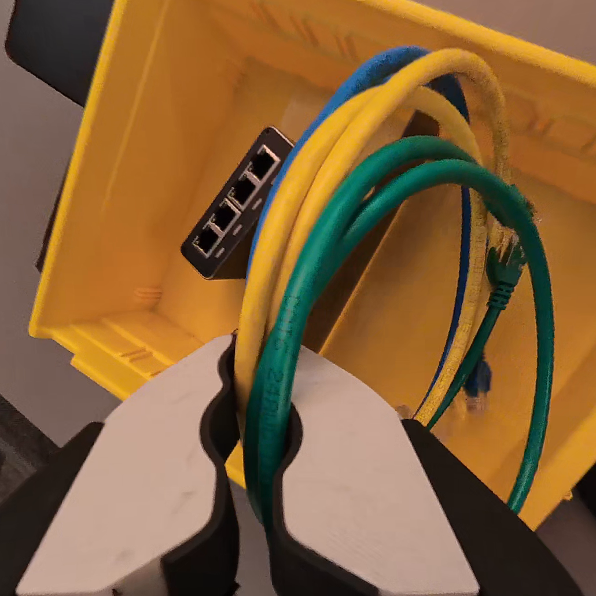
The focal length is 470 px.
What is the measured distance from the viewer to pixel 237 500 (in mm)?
341

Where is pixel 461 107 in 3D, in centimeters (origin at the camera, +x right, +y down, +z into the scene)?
(5.3, -6.0, 17.5)

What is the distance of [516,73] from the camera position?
0.193 meters

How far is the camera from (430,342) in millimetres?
292

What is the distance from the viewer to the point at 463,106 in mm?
175

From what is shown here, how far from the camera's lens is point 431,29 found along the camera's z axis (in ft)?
0.641

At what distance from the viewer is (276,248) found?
0.103 meters

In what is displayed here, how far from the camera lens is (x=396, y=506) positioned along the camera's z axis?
7.3 cm

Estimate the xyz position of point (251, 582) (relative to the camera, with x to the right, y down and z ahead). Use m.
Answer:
(-0.038, 0.232, 0.341)

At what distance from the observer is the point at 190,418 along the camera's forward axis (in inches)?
3.57

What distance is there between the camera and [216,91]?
1.024 feet
